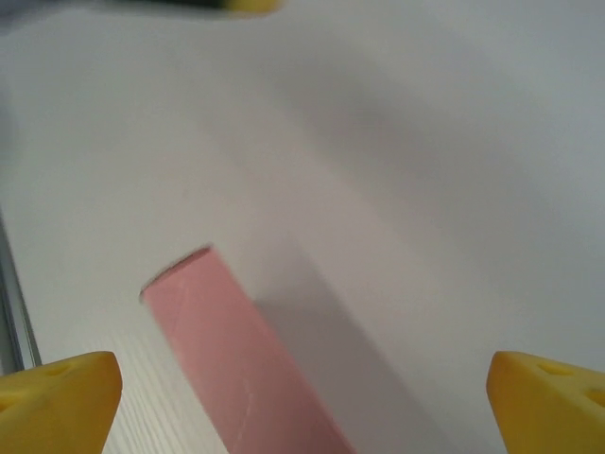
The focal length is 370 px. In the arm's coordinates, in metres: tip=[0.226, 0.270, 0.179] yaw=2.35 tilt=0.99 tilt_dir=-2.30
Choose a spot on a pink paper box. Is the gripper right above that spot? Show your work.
Pink paper box: at (263, 409)
Spot straight below the gripper: (331, 412)
Gap right in the picture ~ -0.023 m
Gap up in the picture ~ -0.005 m
Picture right, in the arm's axes = (cos(yaw), sin(yaw)) = (cos(2.35), sin(2.35)) = (-0.703, 0.711)
Picture up, in the arm's axes = (-sin(yaw), cos(yaw)) = (-0.711, -0.703)
Move = gap right * picture right + gap up * picture up = -0.023 * (-0.703, 0.711) + (-0.005) * (-0.711, -0.703) = (0.020, -0.013) m
Goal = tip + move = (0.226, 0.270) + (0.020, -0.013) = (0.246, 0.257) m
Distance to move = sqrt(0.020**2 + (-0.013)**2) = 0.024 m
Lined up (within 0.02 m)? 0.024 >= 0.02, so no
